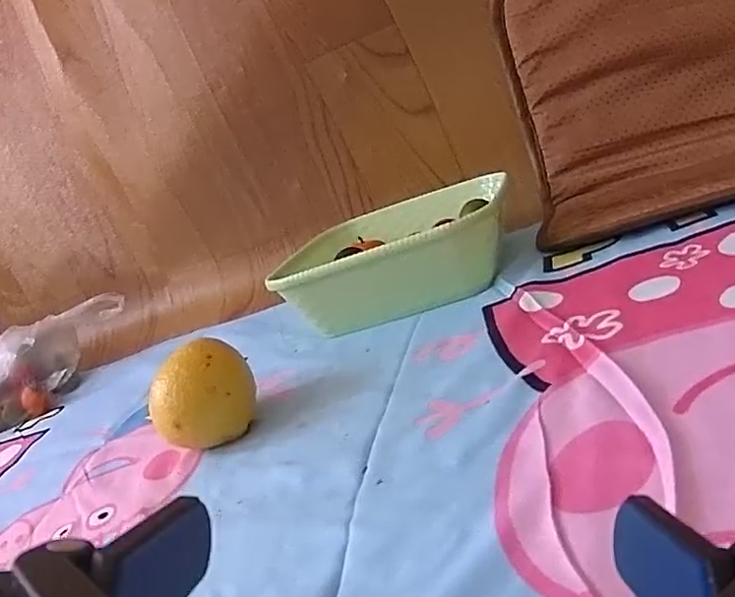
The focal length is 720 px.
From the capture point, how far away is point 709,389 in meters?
0.265

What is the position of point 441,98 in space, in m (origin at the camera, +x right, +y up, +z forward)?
(0.063, 0.174, 0.620)

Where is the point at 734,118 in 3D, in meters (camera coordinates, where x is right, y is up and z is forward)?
(0.299, 0.152, 0.538)

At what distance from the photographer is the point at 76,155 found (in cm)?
71.1

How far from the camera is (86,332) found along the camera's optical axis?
73.7 cm

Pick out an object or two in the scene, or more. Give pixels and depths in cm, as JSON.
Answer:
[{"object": "large yellow citrus fruit", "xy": [202, 393], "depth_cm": 39.3}, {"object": "brown cushion", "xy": [723, 57], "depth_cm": 52.8}, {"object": "light green bowl", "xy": [398, 268], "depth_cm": 46.7}]

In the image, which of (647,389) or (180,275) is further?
(180,275)

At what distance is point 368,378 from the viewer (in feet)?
1.373

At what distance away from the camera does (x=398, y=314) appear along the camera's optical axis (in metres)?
0.489

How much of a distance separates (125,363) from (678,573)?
667mm

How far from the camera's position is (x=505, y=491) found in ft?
0.874

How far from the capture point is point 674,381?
0.280 m

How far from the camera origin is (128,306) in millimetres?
756

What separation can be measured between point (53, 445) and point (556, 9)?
1.770 ft

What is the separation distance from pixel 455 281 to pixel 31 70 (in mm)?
510

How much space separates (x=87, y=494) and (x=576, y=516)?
1.053 feet

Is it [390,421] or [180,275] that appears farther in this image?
[180,275]

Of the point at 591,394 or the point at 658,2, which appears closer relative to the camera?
the point at 591,394
